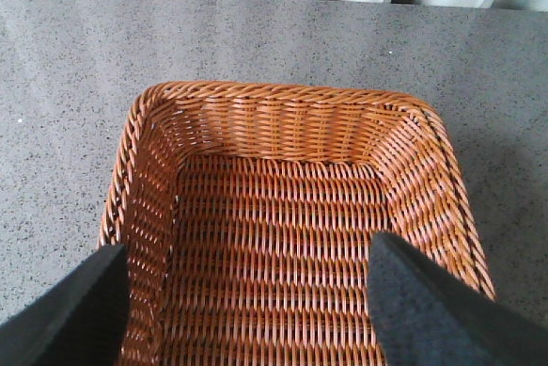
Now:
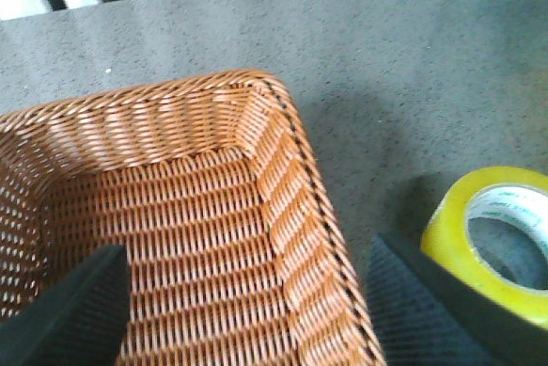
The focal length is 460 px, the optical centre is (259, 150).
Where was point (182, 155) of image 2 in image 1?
[316, 161]
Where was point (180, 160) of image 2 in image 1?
[313, 164]
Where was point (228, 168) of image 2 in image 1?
[361, 185]
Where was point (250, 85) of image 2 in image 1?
[404, 110]
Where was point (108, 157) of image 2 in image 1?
[247, 145]
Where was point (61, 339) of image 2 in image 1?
on the gripper
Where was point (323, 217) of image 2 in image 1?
[474, 262]
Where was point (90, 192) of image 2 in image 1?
[226, 173]
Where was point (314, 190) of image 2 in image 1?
[466, 232]
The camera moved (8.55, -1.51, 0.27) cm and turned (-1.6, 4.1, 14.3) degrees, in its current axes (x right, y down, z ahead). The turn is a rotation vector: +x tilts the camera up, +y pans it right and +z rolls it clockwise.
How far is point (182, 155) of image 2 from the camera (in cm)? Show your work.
Match in image 1: (316, 161)
Lens distortion: small
Corrected for the turn = (316, 161) rotated by (1.6, -4.1, -14.3) degrees = (283, 138)
Shift in x = 283 - 182 = 101 px
Pixels from centre = 283 - 259 = 24 px
Depth = (focal length × move right - pixels from centre × move ahead) / shift = (460 × 8.55 - 24 × 0.27) / 101 = (3933 - 6.48) / 101 = 3926.52 / 101 = 38.9 cm
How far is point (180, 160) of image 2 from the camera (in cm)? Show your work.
Match in image 1: (313, 164)
Lens distortion: small
Corrected for the turn = (313, 164) rotated by (1.6, -4.1, -14.3) degrees = (280, 142)
Shift in x = 280 - 180 = 100 px
Pixels from centre = 280 - 259 = 21 px
Depth = (focal length × move right - pixels from centre × move ahead) / shift = (460 × 8.55 - 21 × 0.27) / 100 = (3933 - 5.67) / 100 = 3927.33 / 100 = 39.3 cm
